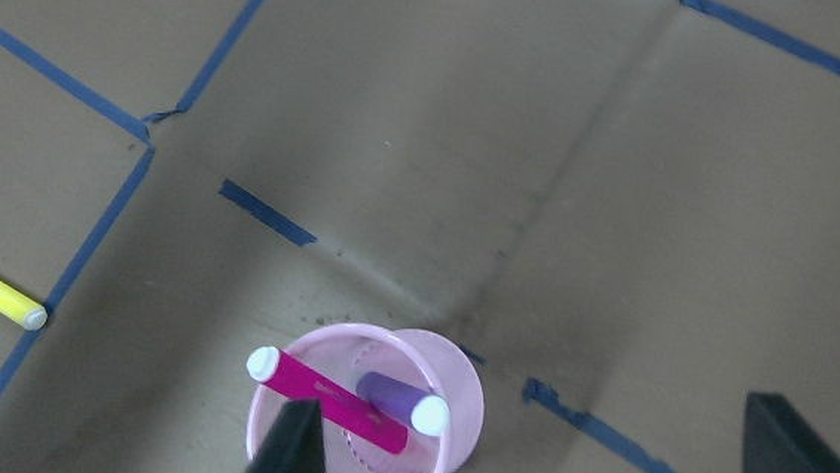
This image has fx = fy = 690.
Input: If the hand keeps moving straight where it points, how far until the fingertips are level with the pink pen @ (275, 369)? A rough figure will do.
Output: ~12 cm.
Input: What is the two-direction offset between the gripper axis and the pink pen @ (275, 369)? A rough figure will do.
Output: 10 cm to the left, then 4 cm down.
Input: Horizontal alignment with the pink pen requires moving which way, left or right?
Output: Left.
